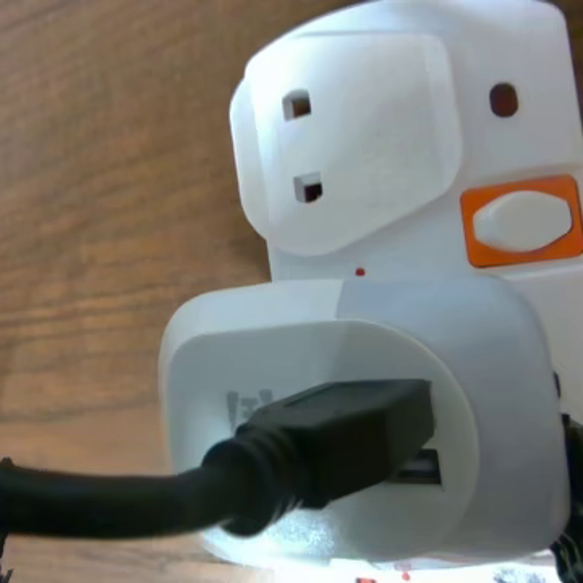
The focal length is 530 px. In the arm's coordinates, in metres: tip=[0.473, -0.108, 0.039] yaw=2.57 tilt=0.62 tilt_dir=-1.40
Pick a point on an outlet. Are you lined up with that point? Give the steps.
Outlet: at (344, 106)
Going straight down, the gripper lands at: (336, 419)
Error right in the picture ~ 0.011 m
Error up in the picture ~ 0.074 m
Picture right, in the arm's axes = (cos(yaw), sin(yaw)) = (cos(2.57), sin(2.57)) = (-0.841, 0.541)
Picture up, in the arm's axes = (-sin(yaw), cos(yaw)) = (-0.541, -0.841)
Move = error right * picture right + error up * picture up = 0.011 * (-0.841, 0.541) + 0.074 * (-0.541, -0.841) = (-0.049, -0.056) m
New position = tip + move = (0.473, -0.108) + (-0.049, -0.056) = (0.424, -0.164) m
Length of the move = sqrt((-0.049)**2 + (-0.056)**2) = 0.074 m
Lined up (within 0.02 m)? 0.074 >= 0.02, so no
